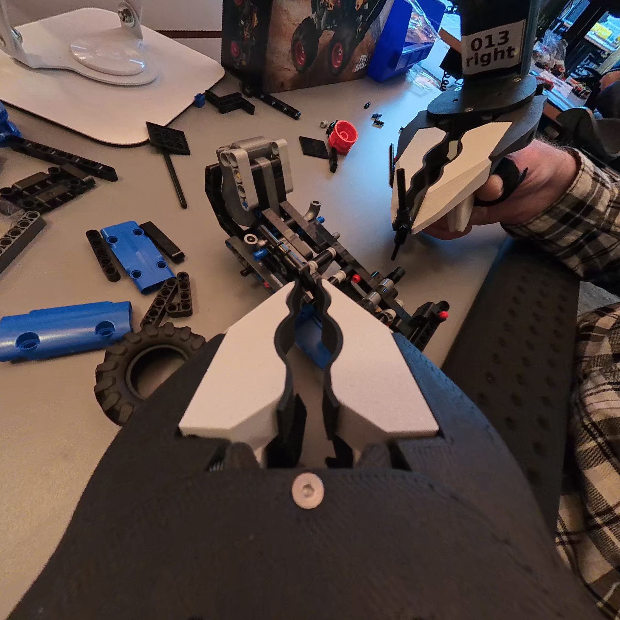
> need distance the surface at [421, 7] to the surface at [56, 397]
The distance is about 846mm.
> Find the real distance, not the image one, between the black perforated mat at [510, 335] and the blue bin at [399, 40].
~514mm
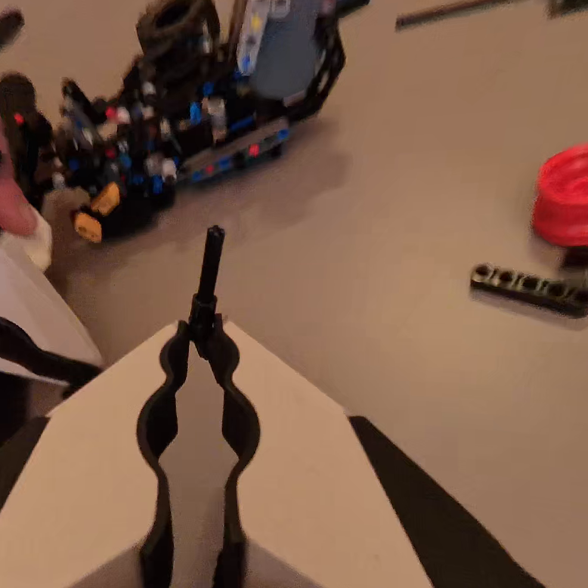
> need distance the surface at [486, 74] to the surface at [421, 64]
The distance is about 34mm.
> Find the real distance, not the image one, between the surface at [302, 101] and the surface at [343, 510].
~222mm
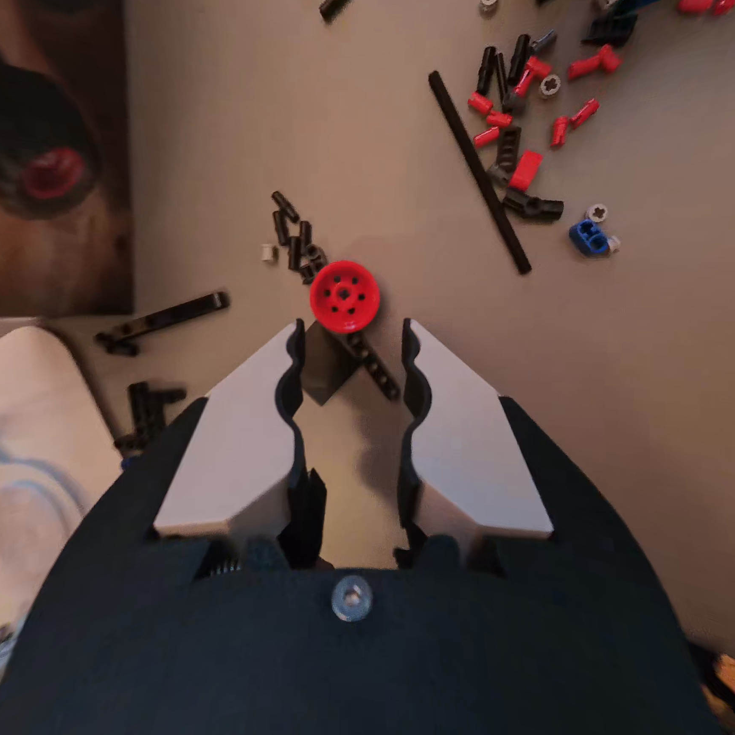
> need distance the black holed beam at [373, 365] to the red wheel hub at [345, 296]
The distance is about 37mm.
> Find the real distance, not the image one, between the surface at [647, 313] and the long black axle at [476, 169].
~98mm
